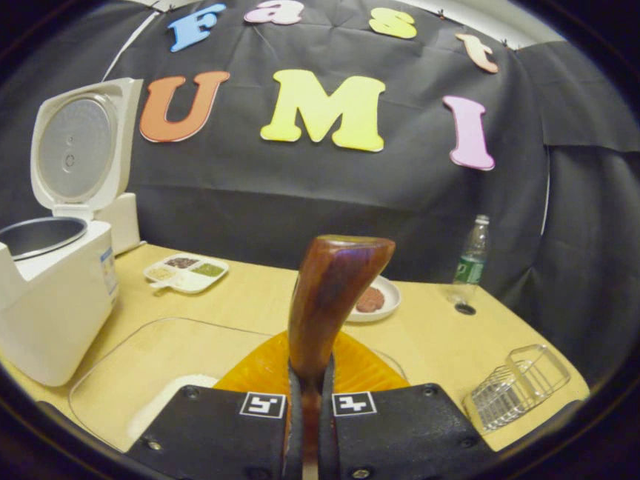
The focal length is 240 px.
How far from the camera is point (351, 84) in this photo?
0.563 metres

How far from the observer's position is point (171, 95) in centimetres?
50.2

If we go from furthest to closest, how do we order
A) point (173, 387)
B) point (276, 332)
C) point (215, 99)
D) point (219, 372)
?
point (215, 99) → point (276, 332) → point (219, 372) → point (173, 387)

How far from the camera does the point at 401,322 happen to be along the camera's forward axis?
1.235 feet

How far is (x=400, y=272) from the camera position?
692mm

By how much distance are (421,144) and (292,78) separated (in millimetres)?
441

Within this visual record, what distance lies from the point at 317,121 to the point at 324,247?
63.5 cm

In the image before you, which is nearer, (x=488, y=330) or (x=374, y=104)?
(x=488, y=330)

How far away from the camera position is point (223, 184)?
60.0cm

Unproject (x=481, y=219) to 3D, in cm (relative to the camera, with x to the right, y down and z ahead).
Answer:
(36.3, -5.0, 44.5)

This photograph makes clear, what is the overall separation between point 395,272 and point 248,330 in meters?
0.506

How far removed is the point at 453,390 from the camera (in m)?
0.205

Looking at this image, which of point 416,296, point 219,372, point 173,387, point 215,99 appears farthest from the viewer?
point 215,99

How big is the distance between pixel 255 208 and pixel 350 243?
0.585 m

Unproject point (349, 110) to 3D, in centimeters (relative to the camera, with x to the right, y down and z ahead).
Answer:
(8.9, -41.7, 58.5)

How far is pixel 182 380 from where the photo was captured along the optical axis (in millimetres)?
173

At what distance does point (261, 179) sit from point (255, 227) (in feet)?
0.493

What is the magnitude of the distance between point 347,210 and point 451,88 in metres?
0.632

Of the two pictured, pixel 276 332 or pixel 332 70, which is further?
pixel 332 70

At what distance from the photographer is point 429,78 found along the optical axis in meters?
0.556

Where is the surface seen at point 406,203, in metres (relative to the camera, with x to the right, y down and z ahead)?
(0.248, -0.118, 0.645)

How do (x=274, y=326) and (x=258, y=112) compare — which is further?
(x=258, y=112)

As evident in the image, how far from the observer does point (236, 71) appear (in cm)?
51.7
